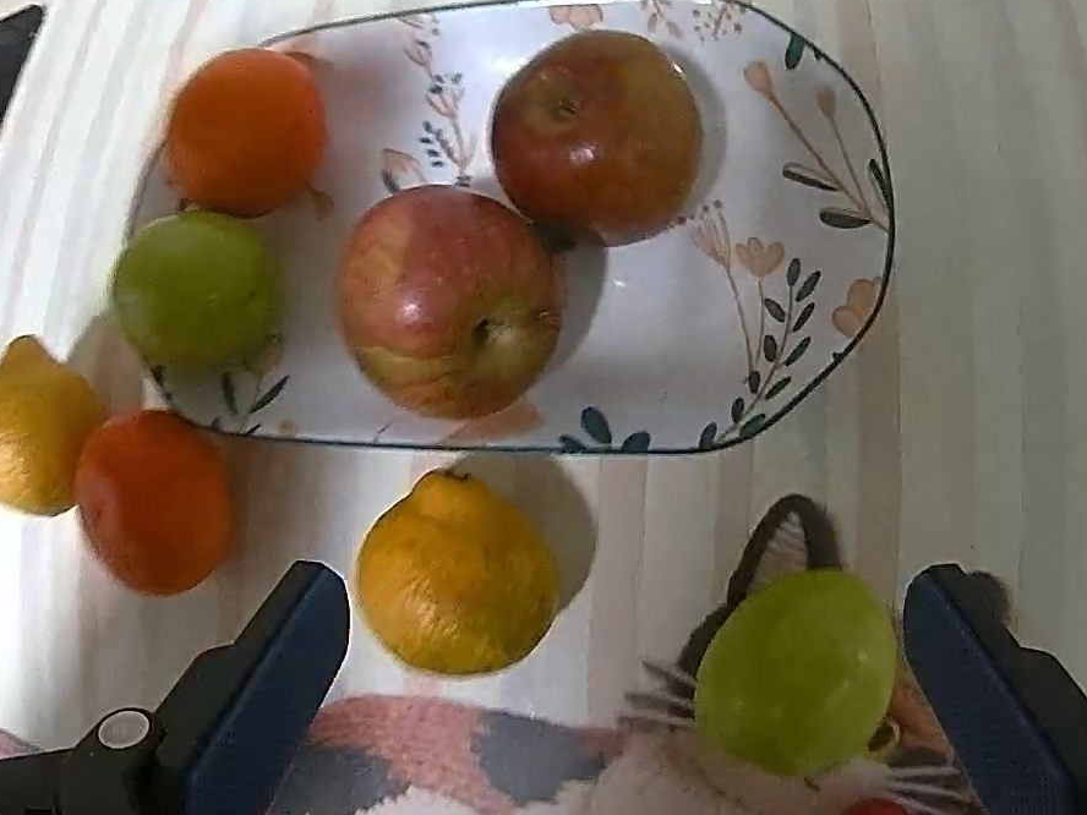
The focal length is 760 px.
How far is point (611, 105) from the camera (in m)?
0.198
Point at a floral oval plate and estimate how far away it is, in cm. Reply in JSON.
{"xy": [825, 219], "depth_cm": 23.3}
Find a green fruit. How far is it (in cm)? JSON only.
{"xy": [197, 289], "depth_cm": 21.0}
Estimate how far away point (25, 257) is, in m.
0.289
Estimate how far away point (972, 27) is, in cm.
25.8
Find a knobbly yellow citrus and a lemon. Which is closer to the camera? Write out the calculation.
Knobbly yellow citrus: pixel (458, 574), depth ≈ 18.7 cm
Lemon: pixel (32, 427), depth ≈ 21.4 cm
Depths: 18.7 < 21.4
Closer: knobbly yellow citrus
